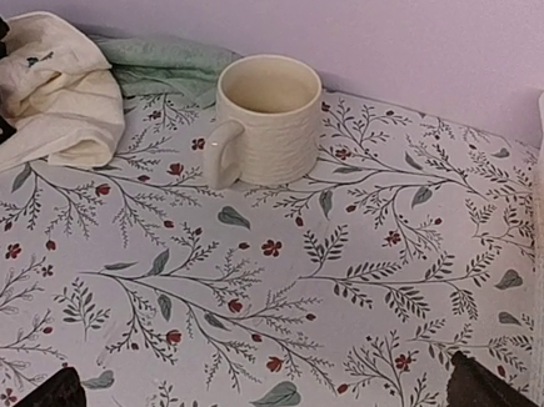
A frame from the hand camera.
lens-to-point (138, 111) distance = 455 millimetres
distance to point (309, 140) minus distance to point (198, 403) = 98 millimetres
proximity winner the mug seen at (275, 144) vs point (409, 36) = the mug seen at (275, 144)
point (299, 207) camera depth = 383 millimetres
distance from camera to point (175, 385) = 281 millimetres
point (327, 405) distance from lens = 277 millimetres
